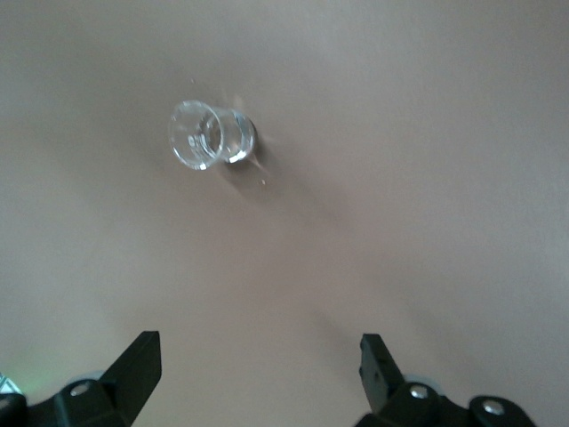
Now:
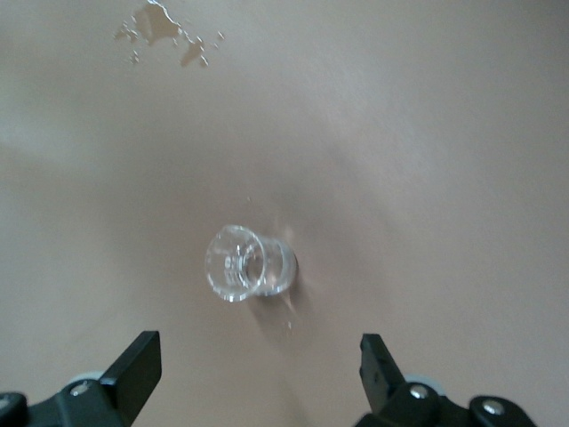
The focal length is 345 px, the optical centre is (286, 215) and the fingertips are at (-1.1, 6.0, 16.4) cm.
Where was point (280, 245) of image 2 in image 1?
[234, 113]
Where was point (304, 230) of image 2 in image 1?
[252, 95]
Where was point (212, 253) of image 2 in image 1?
[174, 131]
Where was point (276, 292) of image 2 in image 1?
[241, 157]
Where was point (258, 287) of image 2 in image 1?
[223, 154]
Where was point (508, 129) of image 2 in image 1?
out of view
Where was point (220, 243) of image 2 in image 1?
[179, 121]
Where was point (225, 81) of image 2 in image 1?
out of view
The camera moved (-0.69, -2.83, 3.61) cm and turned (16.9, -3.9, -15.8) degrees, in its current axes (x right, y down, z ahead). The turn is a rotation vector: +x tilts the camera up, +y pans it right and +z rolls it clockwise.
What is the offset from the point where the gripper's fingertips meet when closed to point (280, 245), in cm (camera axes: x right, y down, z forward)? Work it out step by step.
In image 1: (234, 113)
Lens distortion: small
Corrected for the turn = (234, 113) rotated by (-16.9, 3.9, 15.8) degrees = (274, 210)
Disparity in y = 210 − 245 = -35 px
Pixels from centre = 210 − 215 = -5 px
Depth = (focal length × move down − pixels from centre × move ahead) / disparity = (345 × (-2.83) − (-5) × 3.61) / (-35) = (-976.35 − (-18.05)) / (-35) = -958.3 / (-35) = 27.4 cm
Right of the camera = (x − centre x) × depth / focal length = (280 − 286) × 27.4 / 345 = -0.5 cm
Down from the camera = (y − centre y) × depth / focal length = (245 − 215) × 27.4 / 345 = 2.4 cm
Offset = (right, down, depth) − fingertips = (-0.5, 2.4, 27.4) − (-1.1, 6.0, 16.4) = (0.6, -3.6, 11.0) cm
If I closed now, would that point be between the fingertips? no
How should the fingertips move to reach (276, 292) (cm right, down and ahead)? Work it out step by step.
In image 1: (241, 157)
Lens distortion: small
Corrected for the turn = (241, 157) rotated by (-16.9, 3.9, 15.8) degrees = (268, 252)
Disparity in y = 252 − 292 = -40 px
Pixels from centre = 252 − 215 = 37 px
Depth = (focal length × move down − pixels from centre × move ahead) / disparity = (345 × (-2.83) − 37 × 3.61) / (-40) = (-976.35 − 133.57) / (-40) = -1109.92 / (-40) = 27.7 cm
Right of the camera = (x − centre x) × depth / focal length = (276 − 286) × 27.7 / 345 = -0.8 cm
Down from the camera = (y − centre y) × depth / focal length = (292 − 215) × 27.7 / 345 = 6.2 cm
Offset = (right, down, depth) − fingertips = (-0.8, 6.2, 27.7) − (-1.1, 6.0, 16.4) = (0.3, 0.2, 11.3) cm
If I closed now, would that point be between the fingertips? no
